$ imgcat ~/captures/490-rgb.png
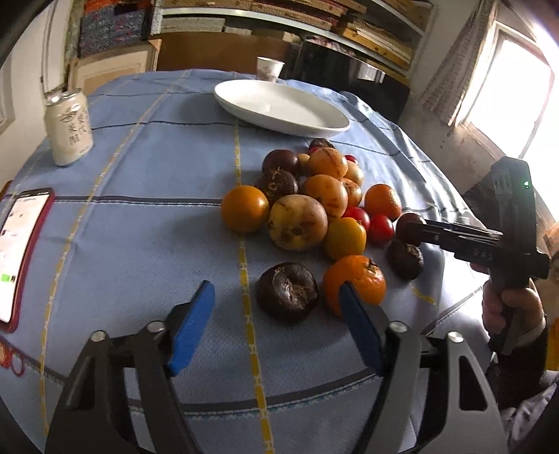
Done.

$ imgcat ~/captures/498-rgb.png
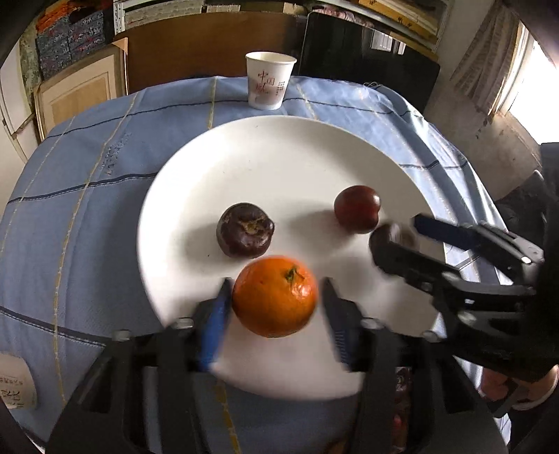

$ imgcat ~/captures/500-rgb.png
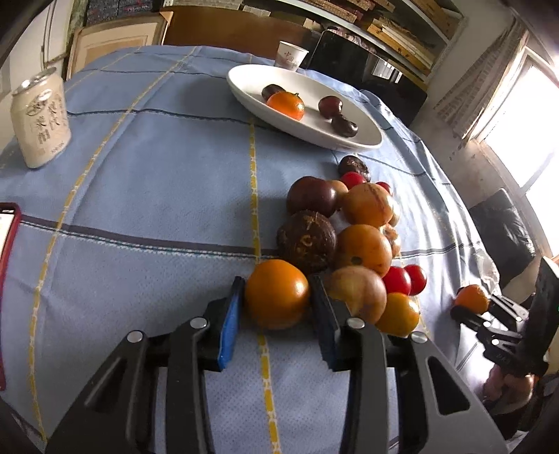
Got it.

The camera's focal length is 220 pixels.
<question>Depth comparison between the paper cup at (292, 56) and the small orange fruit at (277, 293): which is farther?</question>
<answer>paper cup</answer>
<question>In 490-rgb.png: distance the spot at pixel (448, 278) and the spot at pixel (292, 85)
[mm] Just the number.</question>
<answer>648</answer>
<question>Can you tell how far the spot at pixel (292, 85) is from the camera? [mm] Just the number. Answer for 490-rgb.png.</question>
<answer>561</answer>
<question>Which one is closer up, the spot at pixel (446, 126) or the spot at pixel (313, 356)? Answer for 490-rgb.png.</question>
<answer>spot at pixel (313, 356)</answer>
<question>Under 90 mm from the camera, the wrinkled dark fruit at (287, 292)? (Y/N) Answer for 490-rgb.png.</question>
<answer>N</answer>
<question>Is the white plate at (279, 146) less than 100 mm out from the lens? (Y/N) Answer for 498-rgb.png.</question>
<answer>N</answer>
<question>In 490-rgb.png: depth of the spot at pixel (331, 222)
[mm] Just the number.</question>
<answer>188</answer>
